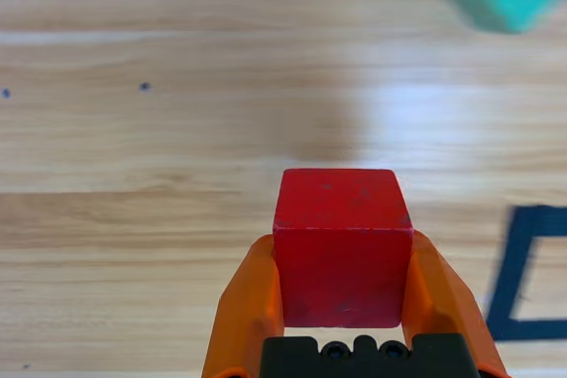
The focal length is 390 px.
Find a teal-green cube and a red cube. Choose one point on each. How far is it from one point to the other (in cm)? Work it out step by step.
Teal-green cube: pixel (497, 7), depth: about 13.3 cm
Red cube: pixel (342, 225), depth: about 11.1 cm
Offset across the image: about 9.3 cm
Depth offset = 13.3 - 11.1 = 2.2 cm
Straight-line distance = sqrt(offset across the image^2 + depth offset^2) = sqrt(9.3^2 + 2.2^2) = 9.6 cm
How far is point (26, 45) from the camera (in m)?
0.175
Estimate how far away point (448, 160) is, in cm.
20.1
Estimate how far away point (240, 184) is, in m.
0.207
